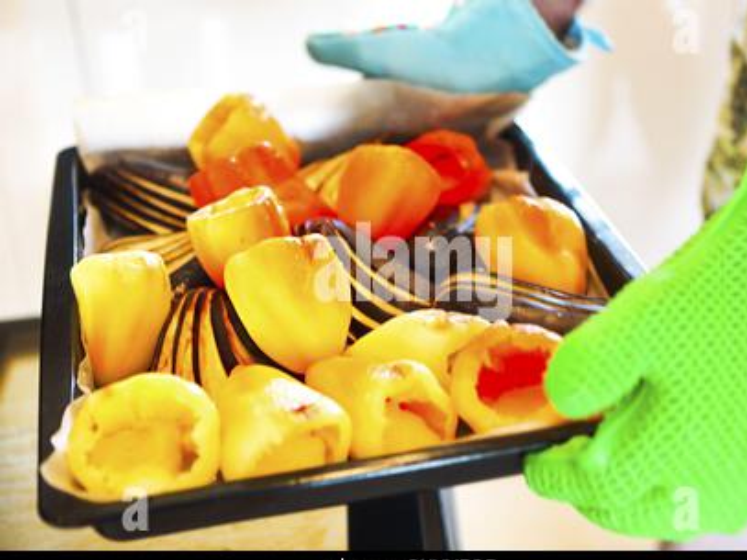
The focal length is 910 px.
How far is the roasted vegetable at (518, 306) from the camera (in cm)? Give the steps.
Opposite edges: (440, 281), (594, 314)
Real size ≈ 8.2 cm
Apparent size = √((594 - 440)² + (314 - 281)²) = 157 px
Depth = focal length × real size / apparent size = 910 × 8.2 / 157 = 47.5 cm
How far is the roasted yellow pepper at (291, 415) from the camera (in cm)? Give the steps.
Opposite edges: (220, 422), (351, 423)
Real size ≈ 5.6 cm
Apparent size = √((351 - 220)² + (423 - 422)²) = 131 px
Depth = focal length × real size / apparent size = 910 × 5.6 / 131 = 38.9 cm
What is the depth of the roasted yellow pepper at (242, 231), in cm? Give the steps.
Opposite edges: (196, 257), (280, 201)
Real size ≈ 5.6 cm
Apparent size = √((280 - 196)² + (257 - 201)²) = 101 px
Depth = focal length × real size / apparent size = 910 × 5.6 / 101 = 50.5 cm
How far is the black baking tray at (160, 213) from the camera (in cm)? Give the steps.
Opposite edges: (41, 304), (639, 273)
Real size ≈ 24.7 cm
Apparent size = √((639 - 41)² + (304 - 273)²) = 599 px
Depth = focal length × real size / apparent size = 910 × 24.7 / 599 = 37.5 cm
